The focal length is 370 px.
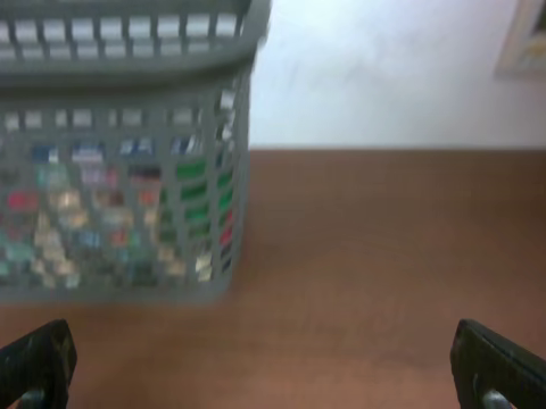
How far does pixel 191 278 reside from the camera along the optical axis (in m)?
0.380

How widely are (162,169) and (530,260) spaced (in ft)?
1.478

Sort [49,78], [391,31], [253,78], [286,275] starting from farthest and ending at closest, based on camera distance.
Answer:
1. [253,78]
2. [391,31]
3. [286,275]
4. [49,78]

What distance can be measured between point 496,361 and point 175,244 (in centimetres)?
29.2

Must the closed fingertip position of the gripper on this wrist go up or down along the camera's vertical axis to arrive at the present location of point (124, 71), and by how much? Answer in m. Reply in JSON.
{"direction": "up", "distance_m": 0.115}

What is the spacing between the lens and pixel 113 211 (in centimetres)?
30.4

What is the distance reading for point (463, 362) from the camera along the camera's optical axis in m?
0.090

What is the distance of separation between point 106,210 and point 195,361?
0.567 ft

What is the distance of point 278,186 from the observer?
1.947 ft

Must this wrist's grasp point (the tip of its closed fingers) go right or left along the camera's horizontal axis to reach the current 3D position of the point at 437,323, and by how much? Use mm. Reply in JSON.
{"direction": "right", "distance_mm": 175}

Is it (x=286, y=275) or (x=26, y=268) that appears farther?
(x=286, y=275)

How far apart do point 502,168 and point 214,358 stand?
553 mm

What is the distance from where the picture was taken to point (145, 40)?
46.5cm

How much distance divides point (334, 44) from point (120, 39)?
0.311m

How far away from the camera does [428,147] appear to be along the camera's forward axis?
67.6cm

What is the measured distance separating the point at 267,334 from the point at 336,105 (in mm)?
408

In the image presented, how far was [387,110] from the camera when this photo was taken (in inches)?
24.95

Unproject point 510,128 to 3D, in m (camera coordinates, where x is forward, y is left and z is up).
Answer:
(0.648, -0.414, 0.132)

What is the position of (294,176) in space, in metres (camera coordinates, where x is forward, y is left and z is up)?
(0.616, -0.035, 0.046)

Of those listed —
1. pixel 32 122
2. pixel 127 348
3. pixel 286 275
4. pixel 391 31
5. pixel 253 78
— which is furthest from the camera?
pixel 253 78

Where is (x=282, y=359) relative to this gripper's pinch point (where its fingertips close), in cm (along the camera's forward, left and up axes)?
(26.8, -1.2, -11.8)

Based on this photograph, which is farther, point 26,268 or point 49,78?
point 26,268

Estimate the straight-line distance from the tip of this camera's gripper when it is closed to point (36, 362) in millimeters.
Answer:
52

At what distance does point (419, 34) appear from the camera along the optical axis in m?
0.554

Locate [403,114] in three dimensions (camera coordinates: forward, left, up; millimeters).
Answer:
(637, -223, 155)

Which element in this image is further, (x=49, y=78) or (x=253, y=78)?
(x=253, y=78)

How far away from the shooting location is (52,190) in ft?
0.952
